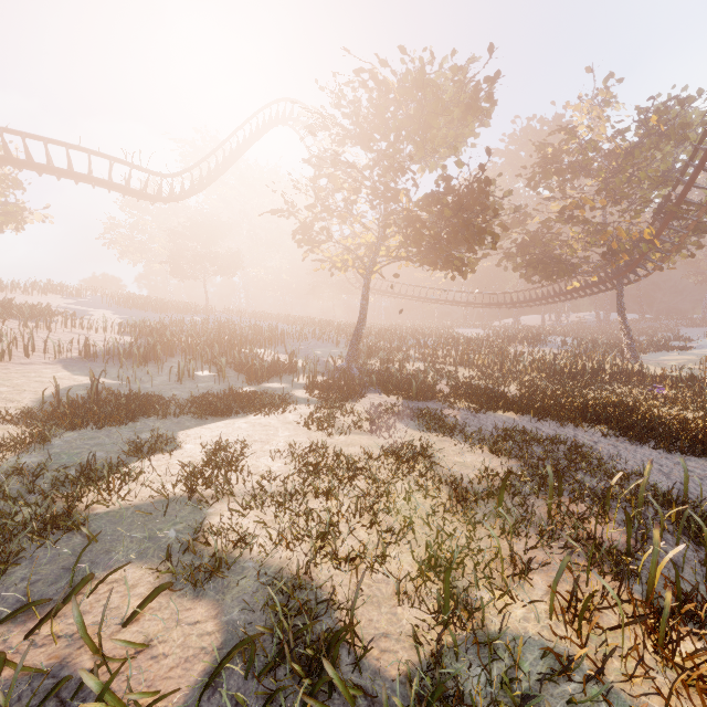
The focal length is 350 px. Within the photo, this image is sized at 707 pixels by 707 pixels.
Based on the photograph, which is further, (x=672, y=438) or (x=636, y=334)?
(x=636, y=334)

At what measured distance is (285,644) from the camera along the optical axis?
3.42 m

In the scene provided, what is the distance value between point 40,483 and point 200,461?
2792 mm

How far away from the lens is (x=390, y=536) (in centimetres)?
562

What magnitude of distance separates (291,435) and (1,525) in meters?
5.76

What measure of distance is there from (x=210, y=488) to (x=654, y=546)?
675cm

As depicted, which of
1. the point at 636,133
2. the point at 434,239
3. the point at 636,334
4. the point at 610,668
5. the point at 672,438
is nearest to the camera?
the point at 610,668

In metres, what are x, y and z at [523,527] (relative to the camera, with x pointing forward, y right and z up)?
(5.62, 2.70, -2.77)

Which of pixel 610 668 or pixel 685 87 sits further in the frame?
pixel 685 87

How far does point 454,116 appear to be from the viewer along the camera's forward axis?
17.2m

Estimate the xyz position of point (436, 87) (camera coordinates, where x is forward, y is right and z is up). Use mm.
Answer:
(15203, 3587, 11426)

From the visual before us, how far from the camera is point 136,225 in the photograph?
50594mm

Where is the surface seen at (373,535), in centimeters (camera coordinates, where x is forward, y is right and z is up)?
(564, 33, -290)

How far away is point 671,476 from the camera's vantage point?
7953 millimetres

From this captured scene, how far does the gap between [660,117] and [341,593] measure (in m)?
33.4

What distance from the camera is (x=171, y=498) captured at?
646 centimetres

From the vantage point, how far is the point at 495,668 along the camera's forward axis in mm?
3518

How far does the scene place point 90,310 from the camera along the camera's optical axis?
29078 mm

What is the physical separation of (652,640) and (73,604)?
5952 mm

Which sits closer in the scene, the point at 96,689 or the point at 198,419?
the point at 96,689

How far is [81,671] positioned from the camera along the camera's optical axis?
2.76m

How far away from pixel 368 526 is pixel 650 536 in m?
4.57

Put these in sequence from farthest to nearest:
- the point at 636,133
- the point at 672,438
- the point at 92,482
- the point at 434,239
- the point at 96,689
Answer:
the point at 636,133, the point at 434,239, the point at 672,438, the point at 92,482, the point at 96,689
